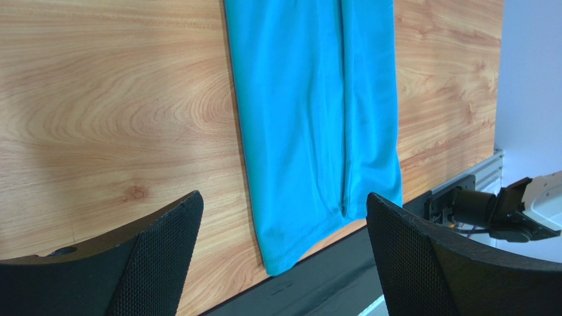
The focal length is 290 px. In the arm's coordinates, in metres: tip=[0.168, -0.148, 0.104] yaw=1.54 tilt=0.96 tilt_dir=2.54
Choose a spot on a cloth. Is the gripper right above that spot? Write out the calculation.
Cloth: pixel (313, 45)
Where the gripper would land: (206, 172)
Error right in the picture ≈ 0.110 m
Error up in the picture ≈ 0.117 m
Picture right, in the arm's axes = (cos(yaw), sin(yaw)) = (cos(1.54), sin(1.54)) = (0.031, 1.000)
Picture up, in the arm's axes = (-sin(yaw), cos(yaw)) = (-1.000, 0.031)
Move = error right · picture right + error up · picture up = 0.110 · (0.031, 1.000) + 0.117 · (-1.000, 0.031) = (-0.114, 0.114) m
Target = tip + move = (0.168, -0.148) + (-0.114, 0.114) = (0.054, -0.034) m
Distance to move = √((-0.114)² + 0.114²) = 0.161 m
Lined up (within 0.02 m)? 0.161 ≥ 0.02, so no
